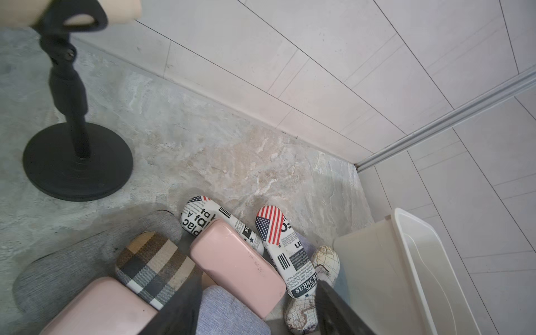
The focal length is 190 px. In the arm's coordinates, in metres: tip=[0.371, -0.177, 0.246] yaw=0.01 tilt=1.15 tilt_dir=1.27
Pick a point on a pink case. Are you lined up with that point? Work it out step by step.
Pink case: pixel (237, 266)
Going straight down, the gripper lands at: (165, 297)
Offset right in the picture ~ 0.082 m
Offset up in the picture ~ 0.038 m
Picture right, in the arm's axes = (cos(yaw), sin(yaw)) = (cos(0.01), sin(0.01)) = (1.000, 0.010)
Picture up, in the arm's axes = (-sin(yaw), cos(yaw)) = (-0.010, 1.000)
Move = offset right * picture right + offset up * picture up = 0.082 * (1.000, 0.010) + 0.038 * (-0.010, 1.000) = (0.082, 0.039) m
Target = tip + move = (0.371, -0.177) + (0.082, 0.039) = (0.453, -0.138) m
Distance to move = sqrt(0.082**2 + 0.039**2) = 0.091 m
Lined up (within 0.02 m)? 0.091 >= 0.02, so no
